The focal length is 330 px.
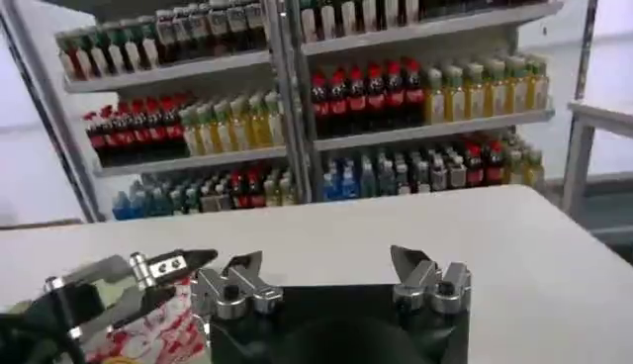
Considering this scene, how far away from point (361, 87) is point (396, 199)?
30.54 inches

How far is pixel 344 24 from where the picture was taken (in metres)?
1.19

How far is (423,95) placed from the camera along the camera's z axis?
4.037 feet

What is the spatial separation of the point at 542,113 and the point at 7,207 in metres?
3.31

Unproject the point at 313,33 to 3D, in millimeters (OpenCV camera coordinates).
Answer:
(-27, -575, 1209)

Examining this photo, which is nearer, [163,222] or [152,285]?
[152,285]

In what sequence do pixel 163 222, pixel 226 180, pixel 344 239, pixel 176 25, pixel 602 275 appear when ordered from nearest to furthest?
1. pixel 602 275
2. pixel 344 239
3. pixel 163 222
4. pixel 176 25
5. pixel 226 180

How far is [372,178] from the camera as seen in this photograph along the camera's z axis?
4.357 feet

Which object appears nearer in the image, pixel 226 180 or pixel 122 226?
pixel 122 226

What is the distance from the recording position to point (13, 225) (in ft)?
7.78

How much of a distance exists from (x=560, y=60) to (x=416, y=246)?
66.22 inches

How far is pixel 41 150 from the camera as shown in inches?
84.99

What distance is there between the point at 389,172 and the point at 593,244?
924 millimetres

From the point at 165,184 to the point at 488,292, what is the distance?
1.49 metres

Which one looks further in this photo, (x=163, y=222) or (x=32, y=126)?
(x=32, y=126)

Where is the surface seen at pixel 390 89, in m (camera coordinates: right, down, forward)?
(0.264, -0.374, 1.237)

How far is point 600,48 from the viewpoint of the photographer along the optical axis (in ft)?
5.56

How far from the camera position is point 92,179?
2190mm

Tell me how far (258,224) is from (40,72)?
7.317 feet

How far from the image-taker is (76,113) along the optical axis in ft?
6.69

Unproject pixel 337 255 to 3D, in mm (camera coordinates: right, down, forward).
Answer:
(24, 92, 453)

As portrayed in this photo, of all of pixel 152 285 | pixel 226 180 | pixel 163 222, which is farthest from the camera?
pixel 226 180

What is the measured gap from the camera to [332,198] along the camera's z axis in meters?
1.37
